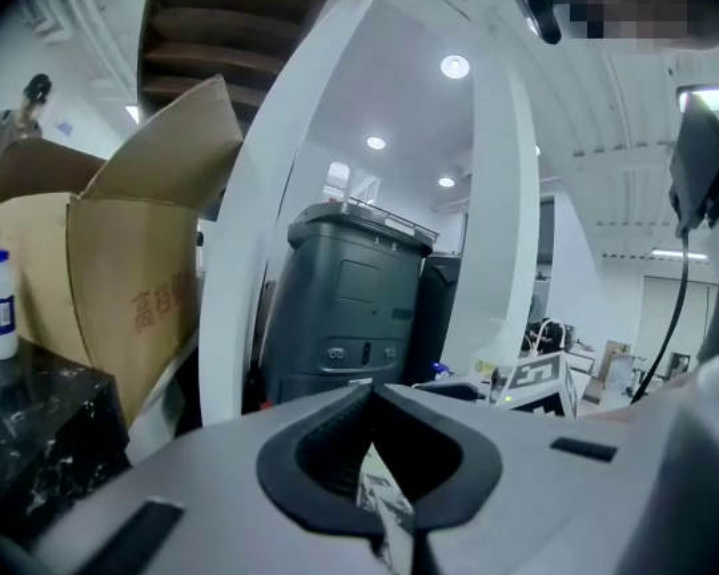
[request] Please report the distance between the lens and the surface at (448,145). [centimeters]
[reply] 445
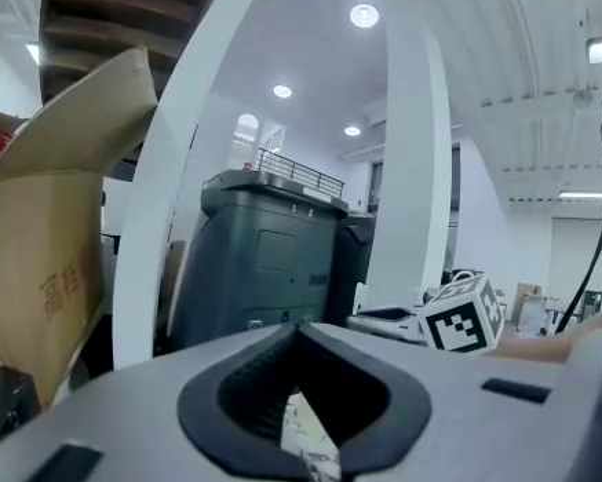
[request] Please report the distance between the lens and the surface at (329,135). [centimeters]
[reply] 657
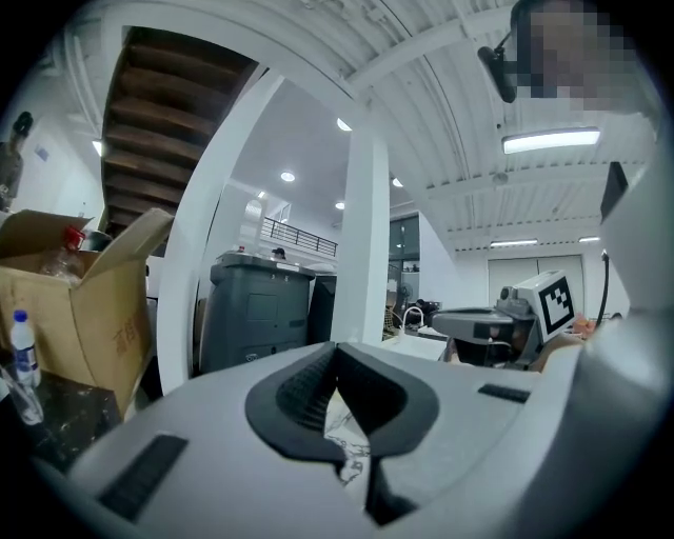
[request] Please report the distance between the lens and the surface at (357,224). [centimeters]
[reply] 96
